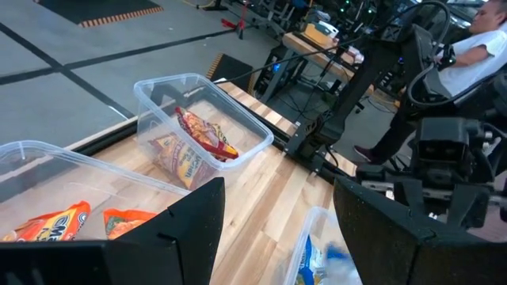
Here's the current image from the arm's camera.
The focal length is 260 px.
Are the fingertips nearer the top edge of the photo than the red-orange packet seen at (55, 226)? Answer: yes
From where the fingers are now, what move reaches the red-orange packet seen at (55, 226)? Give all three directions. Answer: left: 26.0cm; down: 14.9cm; forward: 16.5cm
